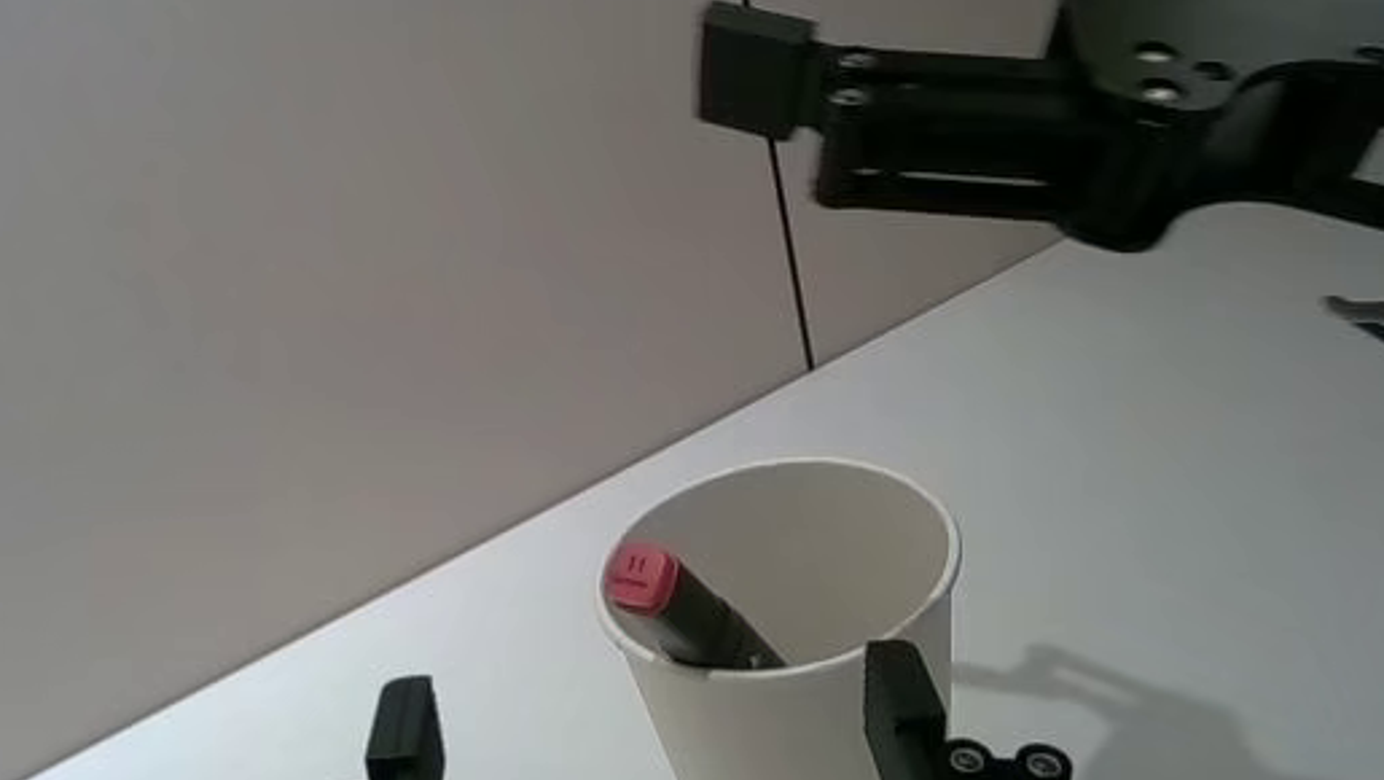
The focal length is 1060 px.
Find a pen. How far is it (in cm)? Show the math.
Pixel: (697, 628)
Endpoints: (661, 650), (711, 593)
Apparent span = sqrt((711 - 661)^2 + (650 - 593)^2) = 76 px
True span: about 1.6 cm
Depth = focal length * true span / apparent span = 1060 * 1.6 / 76 = 22.3 cm
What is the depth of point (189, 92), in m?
0.401
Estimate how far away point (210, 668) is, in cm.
45.4
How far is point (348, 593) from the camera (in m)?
0.480
